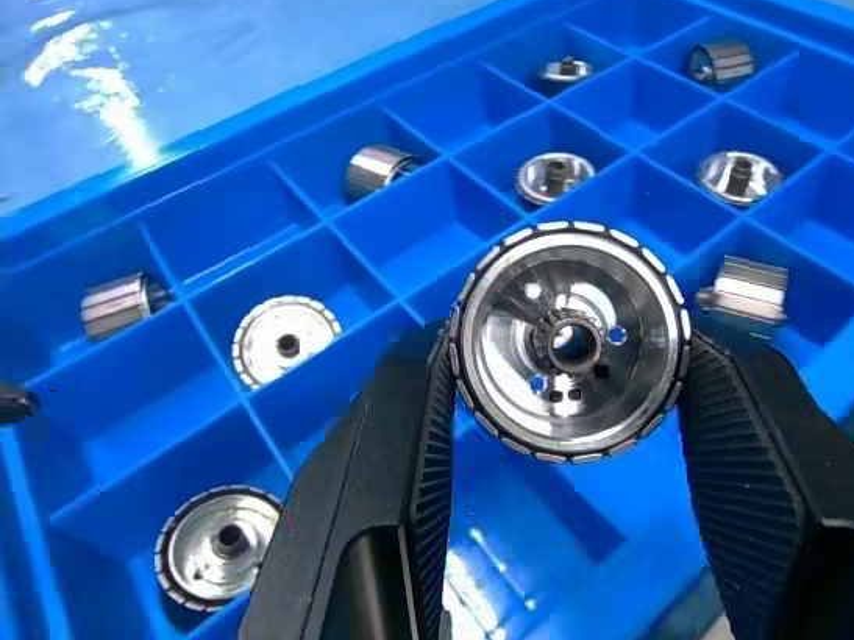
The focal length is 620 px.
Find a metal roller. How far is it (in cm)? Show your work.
Pixel: (570, 325)
Edges: (528, 453), (612, 229)
Size in the image = √((612 - 528)² + (453 - 229)²) = 239 px
Real size ≈ 3.5 cm
Distance = focal length × real size / size in the image = 620 × 3.5 / 239 = 9.1 cm
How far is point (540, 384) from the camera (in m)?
0.09
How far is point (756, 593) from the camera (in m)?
0.07
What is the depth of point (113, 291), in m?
0.21
